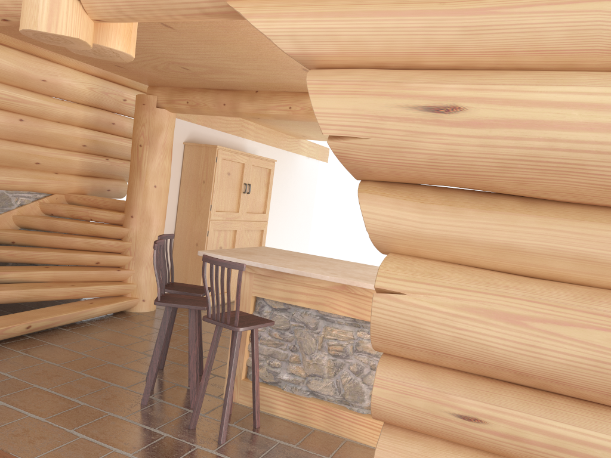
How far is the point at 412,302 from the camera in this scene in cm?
221

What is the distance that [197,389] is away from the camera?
463 centimetres

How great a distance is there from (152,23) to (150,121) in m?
2.98

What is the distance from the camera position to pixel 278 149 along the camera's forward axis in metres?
10.5

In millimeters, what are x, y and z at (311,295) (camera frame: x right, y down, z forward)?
(46, 537, 4271)

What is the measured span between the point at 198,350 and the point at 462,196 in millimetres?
3035

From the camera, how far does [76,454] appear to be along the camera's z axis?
342cm

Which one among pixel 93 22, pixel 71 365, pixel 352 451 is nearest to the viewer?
pixel 93 22

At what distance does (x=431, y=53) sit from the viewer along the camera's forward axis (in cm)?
229

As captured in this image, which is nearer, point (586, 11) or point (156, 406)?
point (586, 11)

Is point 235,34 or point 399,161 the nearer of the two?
point 399,161

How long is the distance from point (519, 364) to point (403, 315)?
0.48 meters

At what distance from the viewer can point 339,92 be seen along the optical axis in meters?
2.33

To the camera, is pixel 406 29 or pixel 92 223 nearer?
pixel 406 29

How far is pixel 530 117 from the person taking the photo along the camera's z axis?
6.55ft

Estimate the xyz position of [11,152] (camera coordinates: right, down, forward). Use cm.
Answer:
(-369, -96, 664)

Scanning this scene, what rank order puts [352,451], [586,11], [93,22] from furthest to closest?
1. [352,451]
2. [93,22]
3. [586,11]

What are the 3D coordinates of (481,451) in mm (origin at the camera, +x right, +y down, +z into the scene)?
(737, 932, 2220)

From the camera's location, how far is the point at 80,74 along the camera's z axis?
292 inches

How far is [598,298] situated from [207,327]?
215 inches

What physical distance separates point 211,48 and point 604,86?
3.53 m

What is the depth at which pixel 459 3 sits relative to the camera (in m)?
2.20

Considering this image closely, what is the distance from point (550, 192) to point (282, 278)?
101 inches
